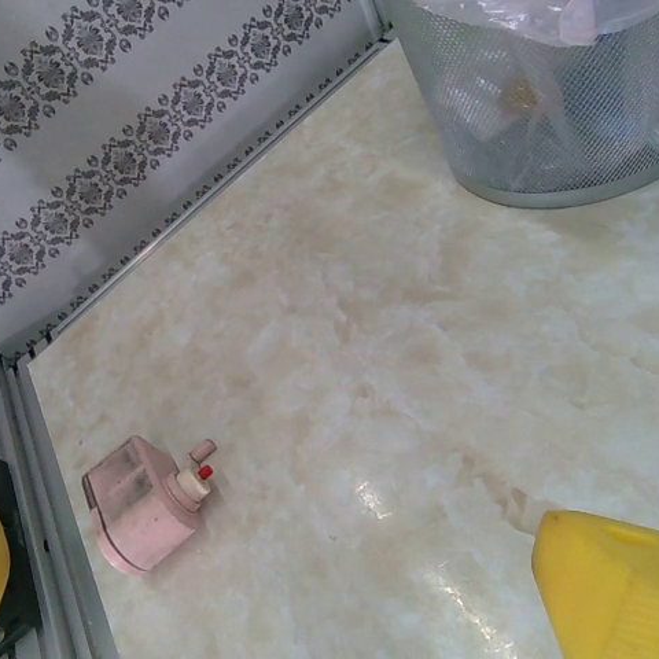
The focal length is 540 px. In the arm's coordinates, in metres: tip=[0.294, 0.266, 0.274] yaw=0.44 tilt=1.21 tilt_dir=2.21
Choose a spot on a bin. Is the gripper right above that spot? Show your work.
Bin: pixel (556, 117)
Going straight down, the gripper lands: below the image
Gap right in the image ≈ 0.134 m
Gap up in the image ≈ 0.311 m
Image right, in the arm's axes = (cos(yaw), sin(yaw)) = (cos(0.44), sin(0.44)) = (0.905, 0.426)
Image up, in the arm's axes = (-sin(yaw), cos(yaw)) = (-0.426, 0.905)
Move = gap right · image right + gap up · image up = 0.134 · (0.905, 0.426) + 0.311 · (-0.426, 0.905) = (-0.011, 0.339) m
Goal = tip + move = (0.294, 0.266) + (-0.011, 0.339) = (0.283, 0.605) m
Length of the move = √((-0.011)² + 0.339²) = 0.339 m
Lined up (within 0.02 m)? 0.339 ≥ 0.02, so no
